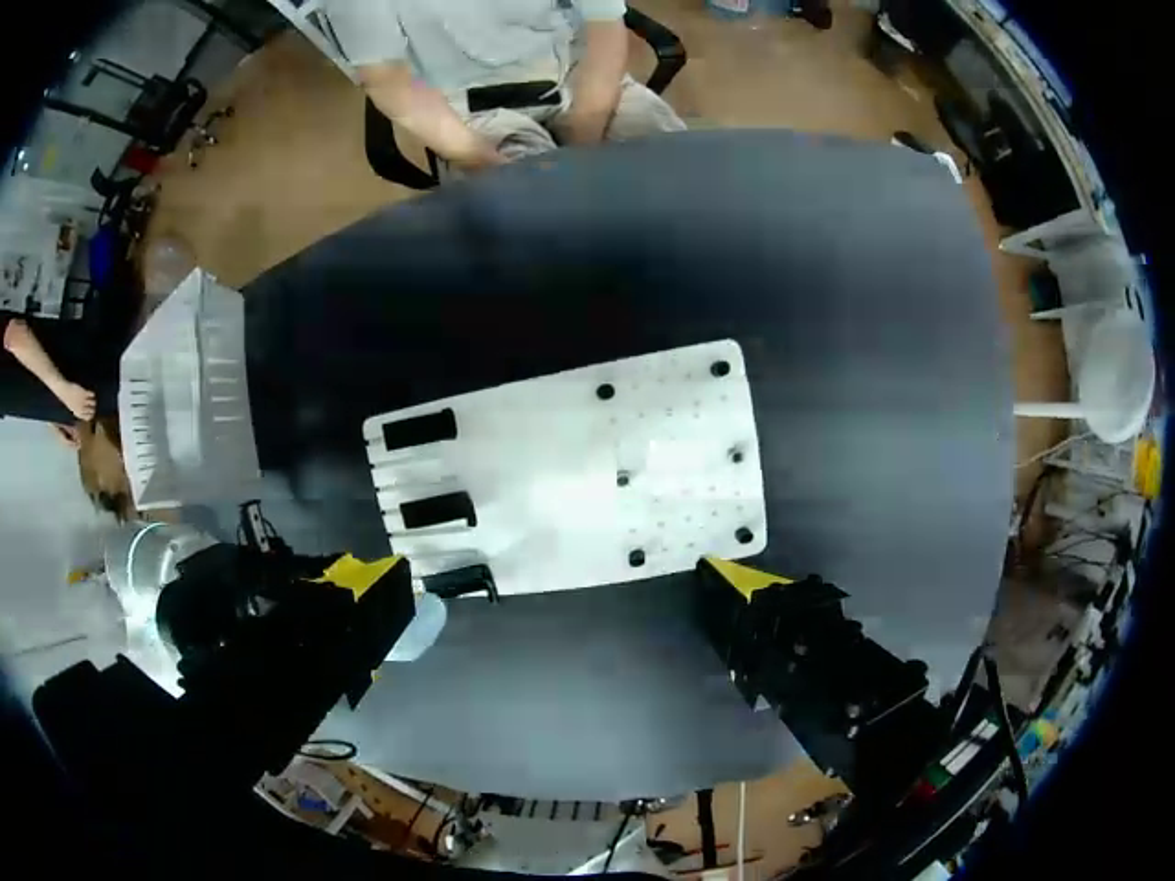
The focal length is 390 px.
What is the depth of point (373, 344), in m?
0.292
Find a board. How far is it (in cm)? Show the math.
Pixel: (606, 461)
Edges: (549, 374), (590, 585)
Apparent size = sqrt((590 - 549)^2 + (585 - 374)^2) = 215 px
True size: about 15.8 cm
Distance from the camera = focal length * true size / apparent size = 390 * 15.8 / 215 = 28.7 cm
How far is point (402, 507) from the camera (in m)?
0.266
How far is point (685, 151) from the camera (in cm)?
24.6
